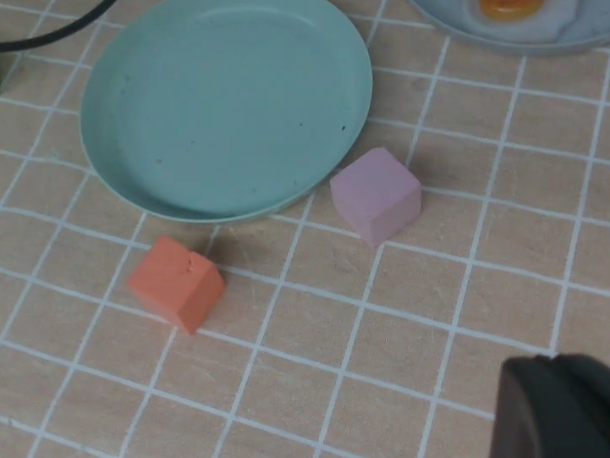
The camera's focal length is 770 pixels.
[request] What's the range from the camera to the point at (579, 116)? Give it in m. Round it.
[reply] approx. 0.46 m
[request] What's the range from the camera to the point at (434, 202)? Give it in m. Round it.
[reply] approx. 0.45 m
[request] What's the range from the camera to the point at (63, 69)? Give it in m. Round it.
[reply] approx. 0.53 m
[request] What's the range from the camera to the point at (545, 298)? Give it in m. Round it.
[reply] approx. 0.41 m
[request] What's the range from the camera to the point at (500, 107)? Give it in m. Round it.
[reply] approx. 0.47 m
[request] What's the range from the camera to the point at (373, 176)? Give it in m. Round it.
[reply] approx. 0.42 m
